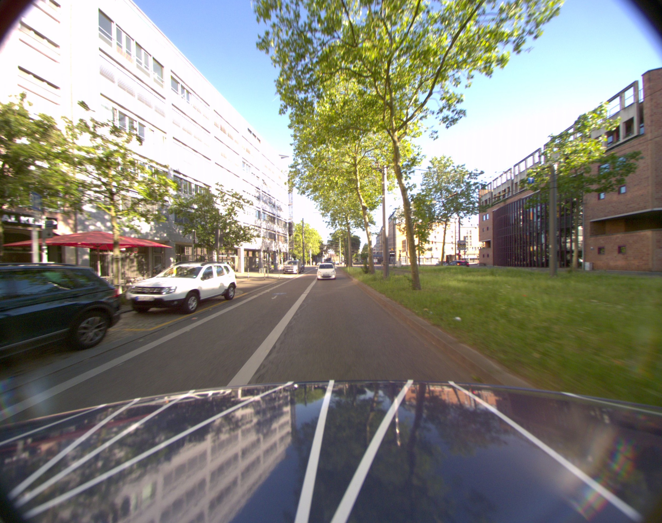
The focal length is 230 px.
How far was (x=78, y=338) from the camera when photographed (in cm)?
431

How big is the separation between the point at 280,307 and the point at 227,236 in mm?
16419

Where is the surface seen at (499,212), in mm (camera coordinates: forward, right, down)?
(45834, 32993, -10179)

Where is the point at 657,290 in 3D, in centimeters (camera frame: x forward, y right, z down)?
(875, 1224, 98)

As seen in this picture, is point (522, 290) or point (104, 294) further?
point (522, 290)

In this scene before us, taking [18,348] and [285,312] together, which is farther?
[285,312]

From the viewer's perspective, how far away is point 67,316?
404cm

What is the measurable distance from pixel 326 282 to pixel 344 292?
6.72 meters

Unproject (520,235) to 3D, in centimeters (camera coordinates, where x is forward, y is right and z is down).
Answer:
(3935, 3183, -482)

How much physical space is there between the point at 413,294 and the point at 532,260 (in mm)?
40215

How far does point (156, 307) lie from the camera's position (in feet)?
22.2

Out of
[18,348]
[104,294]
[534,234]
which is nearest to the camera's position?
[18,348]

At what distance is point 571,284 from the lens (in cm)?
1148

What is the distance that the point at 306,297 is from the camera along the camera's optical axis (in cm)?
1105

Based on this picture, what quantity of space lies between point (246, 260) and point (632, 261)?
48834 millimetres

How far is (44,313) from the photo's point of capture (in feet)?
12.3

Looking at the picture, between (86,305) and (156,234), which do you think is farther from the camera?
(156,234)

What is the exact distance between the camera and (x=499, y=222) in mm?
45976

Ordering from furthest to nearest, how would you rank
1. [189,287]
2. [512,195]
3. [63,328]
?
[512,195], [189,287], [63,328]

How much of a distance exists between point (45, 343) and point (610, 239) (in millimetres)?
43716

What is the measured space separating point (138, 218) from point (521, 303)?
1374 centimetres

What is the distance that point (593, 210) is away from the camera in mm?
28920

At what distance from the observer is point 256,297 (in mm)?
11507
